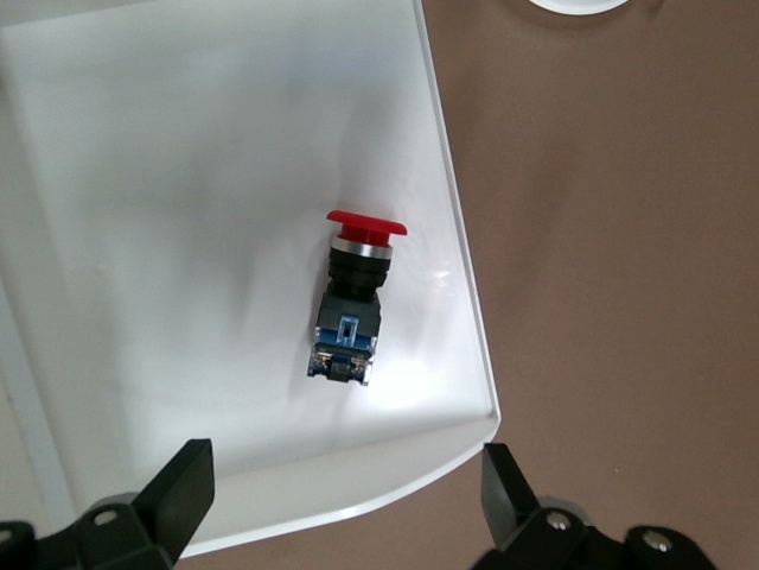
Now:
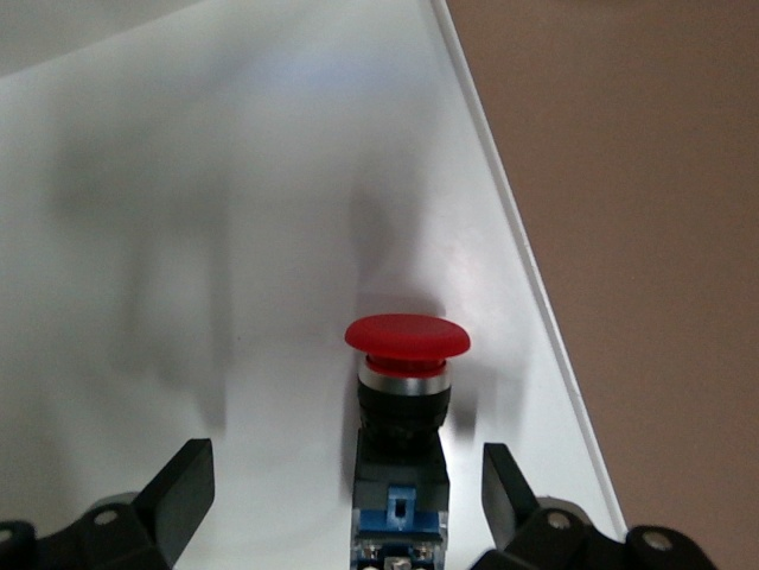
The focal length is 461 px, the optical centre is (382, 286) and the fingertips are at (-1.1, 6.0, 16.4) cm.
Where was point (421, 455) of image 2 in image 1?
[365, 300]
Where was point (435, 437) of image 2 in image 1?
[375, 294]
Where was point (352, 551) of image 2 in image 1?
[311, 357]
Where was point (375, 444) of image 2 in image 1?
[336, 290]
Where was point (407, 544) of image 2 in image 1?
[348, 356]
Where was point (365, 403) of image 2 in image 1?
[333, 261]
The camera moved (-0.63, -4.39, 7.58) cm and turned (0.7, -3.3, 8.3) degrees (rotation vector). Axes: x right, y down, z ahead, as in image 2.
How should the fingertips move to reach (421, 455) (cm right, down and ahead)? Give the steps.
In image 1: (365, 300)
Lens distortion: small
With the camera's turn undone = (365, 300) rotated by (-0.7, 3.3, -8.3) degrees = (394, 306)
Parallax in y = 306 − 455 = -149 px
Pixels from centre = 306 − 286 = 20 px
Depth = (focal length × move down − pixels from centre × move ahead) / parallax = (461 × (-4.39) − 20 × 7.58) / (-149) = (-2023.79 − 151.6) / (-149) = -2175.39 / (-149) = 14.6 cm
Right of the camera = (x − centre x) × depth / focal length = (421 − 382) × 14.6 / 461 = 1.2 cm
Down from the camera = (y − centre y) × depth / focal length = (455 − 286) × 14.6 / 461 = 5.4 cm
Offset = (right, down, depth) − fingertips = (1.2, 5.4, 14.6) − (-1.1, 6.0, 16.4) = (2.3, -0.6, -1.8) cm
Between the fingers? maybe
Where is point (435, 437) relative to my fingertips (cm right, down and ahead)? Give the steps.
In image 1: (375, 294)
Lens distortion: small
With the camera's turn undone = (375, 294) rotated by (-0.7, 3.3, -8.3) degrees = (403, 299)
Parallax in y = 299 − 437 = -138 px
Pixels from centre = 299 − 286 = 13 px
Depth = (focal length × move down − pixels from centre × move ahead) / parallax = (461 × (-4.39) − 13 × 7.58) / (-138) = (-2023.79 − 98.54) / (-138) = -2122.33 / (-138) = 15.4 cm
Right of the camera = (x − centre x) × depth / focal length = (435 − 382) × 15.4 / 461 = 1.8 cm
Down from the camera = (y − centre y) × depth / focal length = (437 − 286) × 15.4 / 461 = 5.0 cm
Offset = (right, down, depth) − fingertips = (1.8, 5.0, 15.4) − (-1.1, 6.0, 16.4) = (2.9, -1.0, -1.0) cm
Between the fingers? maybe
